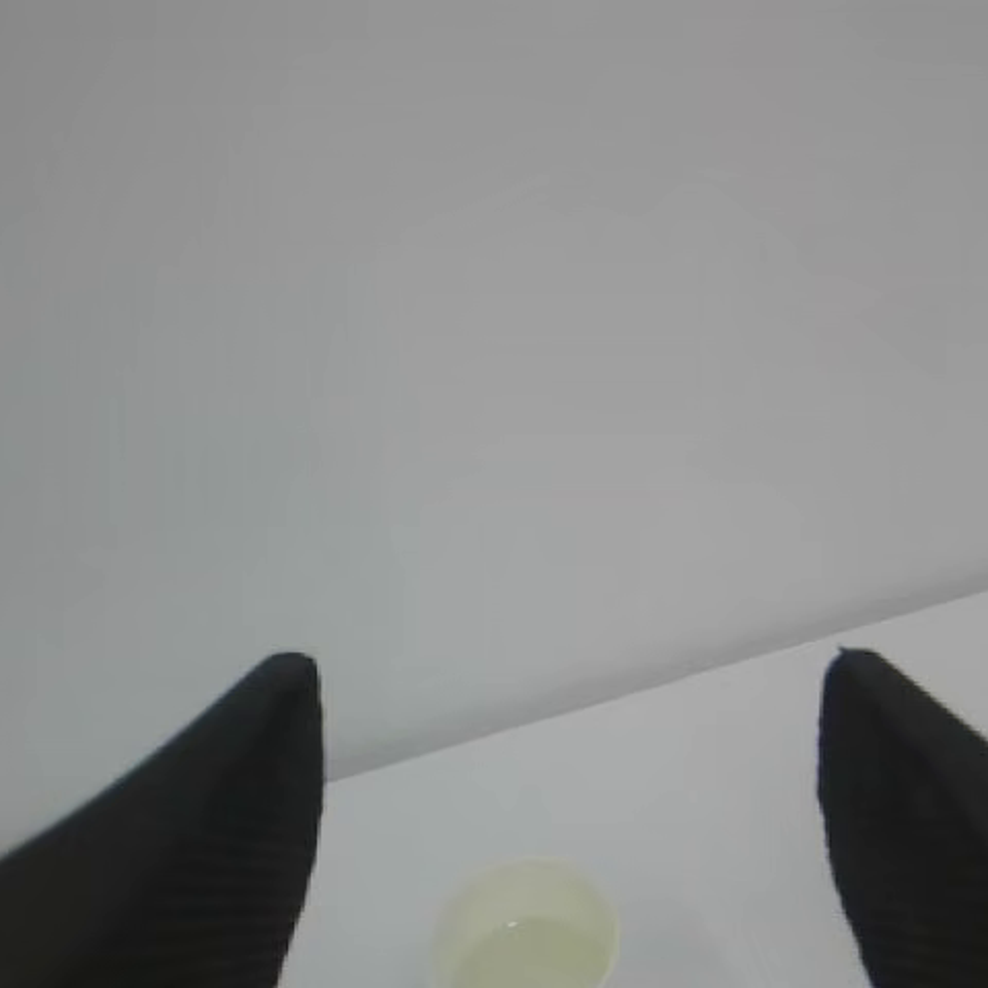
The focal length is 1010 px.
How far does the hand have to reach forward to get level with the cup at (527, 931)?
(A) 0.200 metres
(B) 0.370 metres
A
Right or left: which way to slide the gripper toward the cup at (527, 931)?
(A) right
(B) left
B
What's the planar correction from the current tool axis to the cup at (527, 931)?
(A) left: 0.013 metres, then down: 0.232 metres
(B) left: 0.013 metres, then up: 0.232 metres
A
